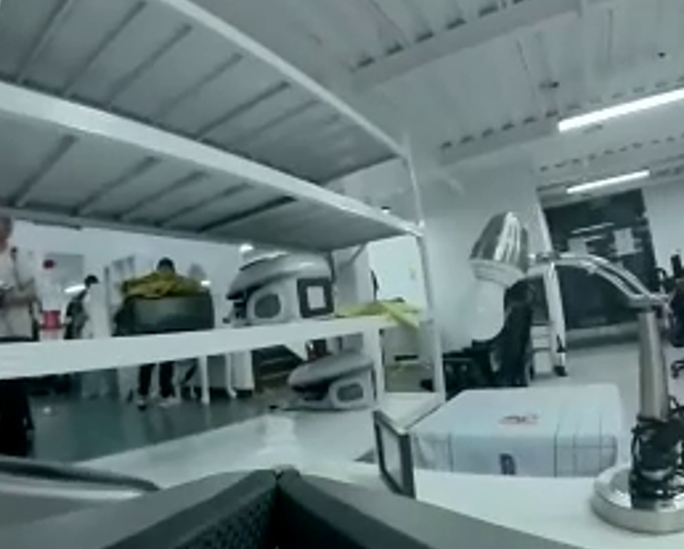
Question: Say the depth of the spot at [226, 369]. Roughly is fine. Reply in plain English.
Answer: I'd estimate 14 ft.

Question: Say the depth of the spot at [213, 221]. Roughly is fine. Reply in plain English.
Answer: I'd estimate 5 ft.

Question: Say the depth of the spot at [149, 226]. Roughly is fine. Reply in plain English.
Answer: I'd estimate 4 ft.

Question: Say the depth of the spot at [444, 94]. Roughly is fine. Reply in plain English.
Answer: I'd estimate 11 ft.

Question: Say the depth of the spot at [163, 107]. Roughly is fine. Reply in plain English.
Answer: I'd estimate 4 ft.

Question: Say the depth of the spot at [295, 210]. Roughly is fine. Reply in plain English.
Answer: I'd estimate 5 ft.

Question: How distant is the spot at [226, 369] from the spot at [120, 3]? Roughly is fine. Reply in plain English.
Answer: 13 ft

